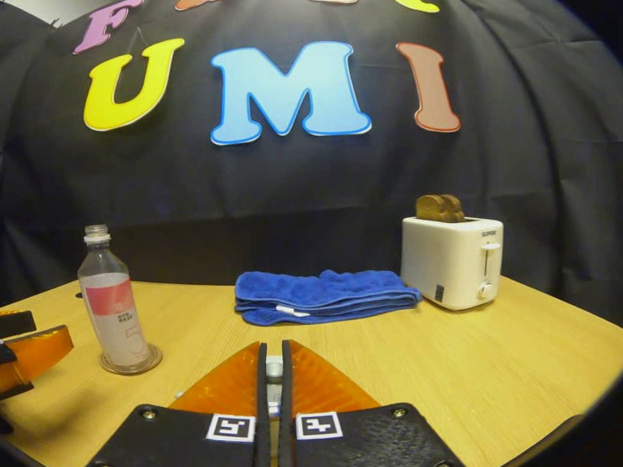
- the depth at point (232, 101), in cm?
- 55.9 cm
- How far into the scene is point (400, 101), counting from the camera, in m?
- 0.588 m
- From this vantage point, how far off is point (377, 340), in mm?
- 351 mm
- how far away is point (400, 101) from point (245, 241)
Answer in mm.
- 566 mm
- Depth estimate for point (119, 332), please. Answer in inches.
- 8.5 in
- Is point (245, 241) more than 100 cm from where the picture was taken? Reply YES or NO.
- NO
